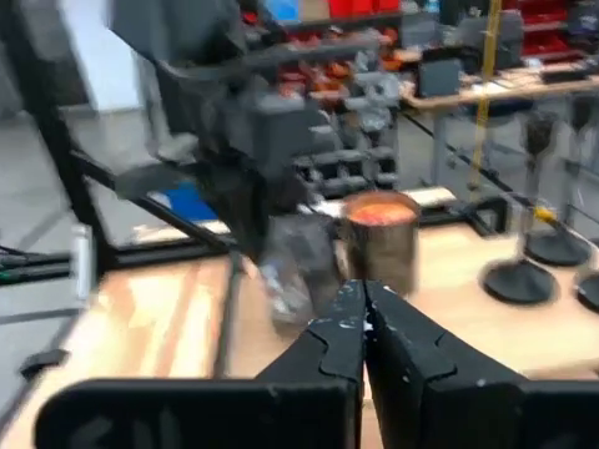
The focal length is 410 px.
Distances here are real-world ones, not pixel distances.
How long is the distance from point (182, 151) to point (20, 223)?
11.073 ft

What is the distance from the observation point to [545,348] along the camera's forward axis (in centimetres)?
31.8

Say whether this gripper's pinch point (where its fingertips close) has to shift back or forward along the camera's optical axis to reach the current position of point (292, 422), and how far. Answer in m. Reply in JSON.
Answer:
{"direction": "back", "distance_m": 0.072}

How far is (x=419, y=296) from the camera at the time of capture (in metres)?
0.401

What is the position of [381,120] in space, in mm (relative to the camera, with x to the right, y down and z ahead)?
(478, -605, 2343)

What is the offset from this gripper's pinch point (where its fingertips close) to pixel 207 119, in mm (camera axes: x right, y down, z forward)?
(-81, -95, 185)

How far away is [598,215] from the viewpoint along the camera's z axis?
7.655ft

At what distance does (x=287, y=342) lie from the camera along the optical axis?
0.368m

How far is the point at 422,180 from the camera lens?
9.980ft

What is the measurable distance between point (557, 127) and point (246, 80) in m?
0.247

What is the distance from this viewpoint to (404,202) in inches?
15.67

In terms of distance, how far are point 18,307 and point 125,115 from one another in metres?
3.624

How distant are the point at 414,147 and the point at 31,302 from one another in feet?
10.353

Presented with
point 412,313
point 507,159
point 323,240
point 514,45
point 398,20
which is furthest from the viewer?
point 507,159

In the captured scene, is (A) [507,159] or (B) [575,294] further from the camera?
(A) [507,159]

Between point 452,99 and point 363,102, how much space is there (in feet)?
1.653

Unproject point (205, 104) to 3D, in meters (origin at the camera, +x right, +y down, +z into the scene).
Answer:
(-0.066, -0.085, 0.292)

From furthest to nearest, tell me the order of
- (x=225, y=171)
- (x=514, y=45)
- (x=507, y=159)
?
(x=507, y=159), (x=514, y=45), (x=225, y=171)

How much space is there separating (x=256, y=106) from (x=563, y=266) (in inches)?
13.90

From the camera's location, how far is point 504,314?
1.181 feet

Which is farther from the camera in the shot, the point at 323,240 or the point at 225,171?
the point at 323,240

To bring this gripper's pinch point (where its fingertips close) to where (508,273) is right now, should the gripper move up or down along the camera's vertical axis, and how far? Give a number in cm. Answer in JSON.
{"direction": "down", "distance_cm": 2.9}

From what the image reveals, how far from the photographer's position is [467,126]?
140.26 inches

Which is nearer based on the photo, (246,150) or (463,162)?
(246,150)

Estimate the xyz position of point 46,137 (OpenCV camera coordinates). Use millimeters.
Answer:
(-418, -144, 692)

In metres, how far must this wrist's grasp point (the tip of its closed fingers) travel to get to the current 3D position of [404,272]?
0.296

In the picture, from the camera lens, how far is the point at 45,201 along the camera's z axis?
3.422 meters
